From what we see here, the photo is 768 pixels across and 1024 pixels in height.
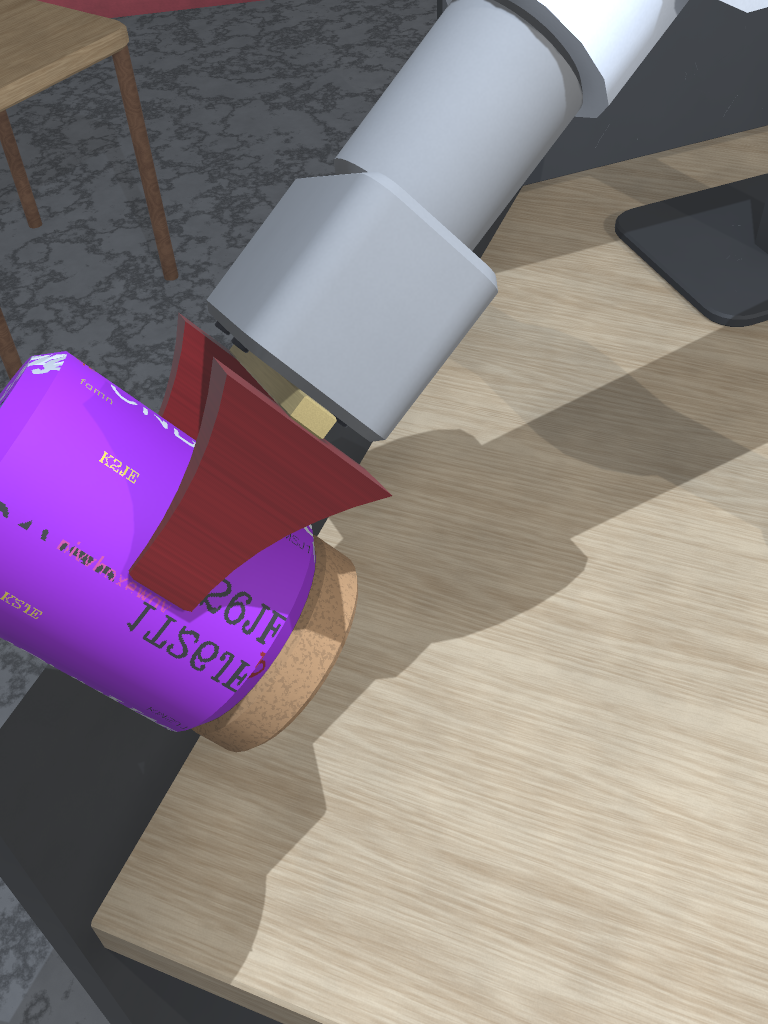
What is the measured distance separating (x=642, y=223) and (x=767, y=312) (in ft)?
0.472

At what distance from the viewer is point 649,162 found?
0.908 metres

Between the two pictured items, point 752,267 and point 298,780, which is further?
point 752,267

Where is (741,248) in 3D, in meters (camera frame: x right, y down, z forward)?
(0.281, -0.207, 0.787)

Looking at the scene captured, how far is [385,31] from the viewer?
2.705m

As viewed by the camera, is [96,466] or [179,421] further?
[179,421]

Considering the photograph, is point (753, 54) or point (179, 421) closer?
point (179, 421)

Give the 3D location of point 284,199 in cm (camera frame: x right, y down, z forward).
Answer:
(-2.8, -8.8, 28.1)

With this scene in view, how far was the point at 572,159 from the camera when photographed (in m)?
0.673

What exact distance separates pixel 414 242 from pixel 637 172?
29.70 inches

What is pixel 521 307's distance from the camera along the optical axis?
76.2cm

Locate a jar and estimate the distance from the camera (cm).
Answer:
(87, 542), 22.9 cm

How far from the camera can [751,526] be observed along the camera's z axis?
598 millimetres

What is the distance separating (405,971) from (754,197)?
0.686 meters

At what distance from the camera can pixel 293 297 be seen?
0.216 metres

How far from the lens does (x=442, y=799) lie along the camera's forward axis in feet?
1.591

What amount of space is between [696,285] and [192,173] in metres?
1.688

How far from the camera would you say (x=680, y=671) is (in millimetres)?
530
